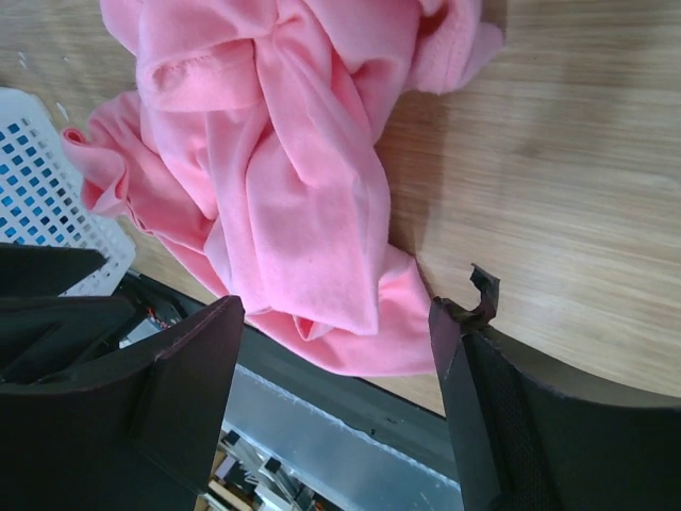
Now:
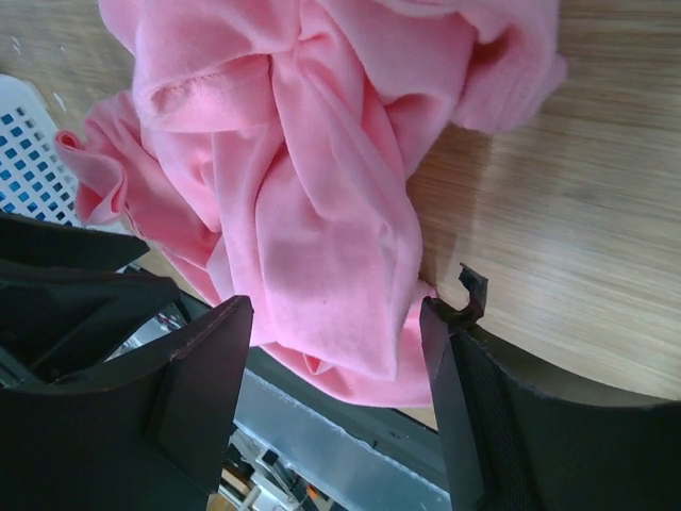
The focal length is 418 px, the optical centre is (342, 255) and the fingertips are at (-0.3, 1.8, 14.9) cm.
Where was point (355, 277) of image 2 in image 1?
[336, 236]
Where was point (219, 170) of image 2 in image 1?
[213, 150]
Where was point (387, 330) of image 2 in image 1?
[366, 280]
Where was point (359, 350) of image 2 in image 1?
[343, 306]
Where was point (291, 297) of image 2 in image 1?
[280, 258]
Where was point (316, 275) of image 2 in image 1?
[302, 235]
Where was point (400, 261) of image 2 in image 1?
[371, 211]
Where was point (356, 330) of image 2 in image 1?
[340, 287]
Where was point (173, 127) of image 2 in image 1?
[172, 106]
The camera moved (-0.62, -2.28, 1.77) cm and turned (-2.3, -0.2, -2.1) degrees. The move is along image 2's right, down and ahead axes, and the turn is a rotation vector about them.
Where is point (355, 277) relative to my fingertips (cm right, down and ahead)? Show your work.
Match in image 1: (336, 236)
Lens distortion: small
Corrected for the turn = (336, 236) rotated by (2.3, 0.2, 2.1) degrees = (338, 219)
Parallax in y = 219 - 277 = -58 px
Pixels from centre = 219 - 255 = -36 px
Depth = (focal length * move down - pixels from centre * move ahead) / parallax = (418 * (-2.28) - (-36) * 1.77) / (-58) = (-953.04 - (-63.72)) / (-58) = -889.32 / (-58) = 15.3 cm
Right of the camera = (x - centre x) * depth / focal length = (355 - 342) * 15.3 / 418 = 0.5 cm
Down from the camera = (y - centre y) * depth / focal length = (277 - 255) * 15.3 / 418 = 0.8 cm
Offset = (right, down, depth) - fingertips = (0.5, 0.8, 15.3) - (-0.3, 1.8, 14.9) = (0.8, -1.0, 0.4) cm
Between the fingers? maybe
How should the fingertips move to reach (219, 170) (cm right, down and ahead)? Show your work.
Match in image 1: (213, 150)
Lens distortion: small
Corrected for the turn = (213, 150) rotated by (2.3, 0.2, 2.1) degrees = (217, 127)
Parallax in y = 127 - 170 = -43 px
Pixels from centre = 127 - 255 = -128 px
Depth = (focal length * move down - pixels from centre * move ahead) / parallax = (418 * (-2.28) - (-128) * 1.77) / (-43) = (-953.04 - (-226.56)) / (-43) = -726.48 / (-43) = 16.9 cm
Right of the camera = (x - centre x) * depth / focal length = (219 - 342) * 16.9 / 418 = -5.0 cm
Down from the camera = (y - centre y) * depth / focal length = (170 - 255) * 16.9 / 418 = -3.4 cm
Offset = (right, down, depth) - fingertips = (-5.0, -3.4, 16.9) - (-0.3, 1.8, 14.9) = (-4.7, -5.2, 2.0) cm
Between the fingers? no
